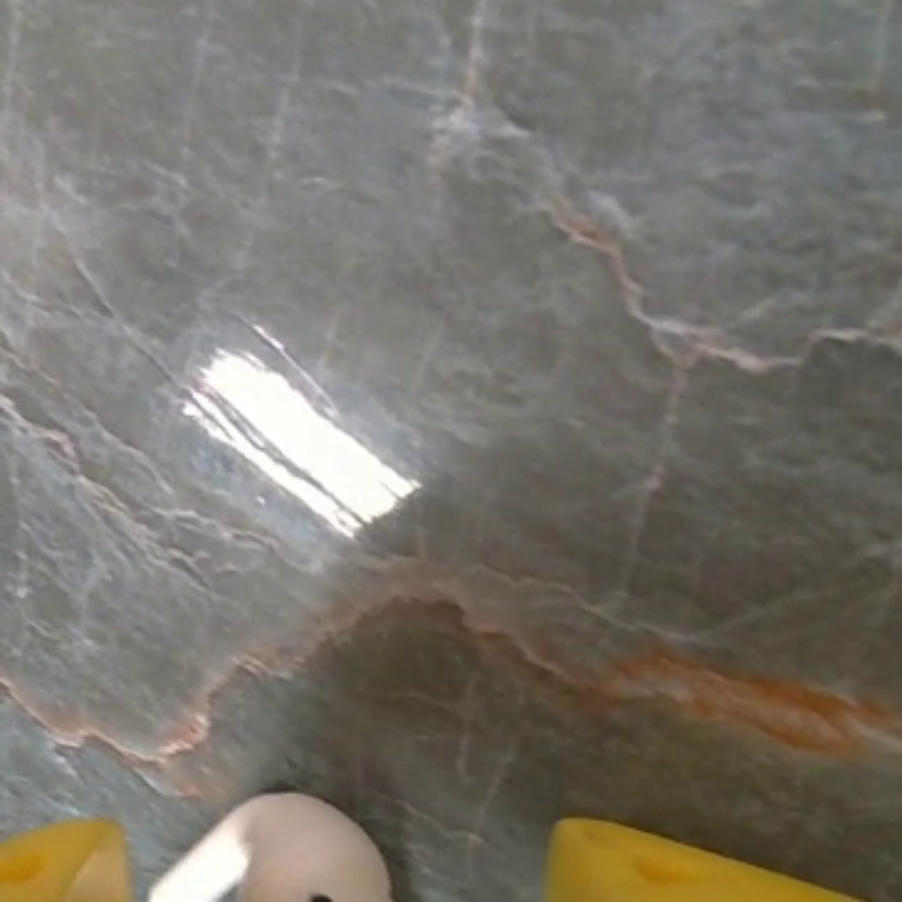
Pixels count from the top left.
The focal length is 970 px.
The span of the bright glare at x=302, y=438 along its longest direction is 2.4 cm.
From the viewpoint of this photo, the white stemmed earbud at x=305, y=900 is 9.4 cm away.
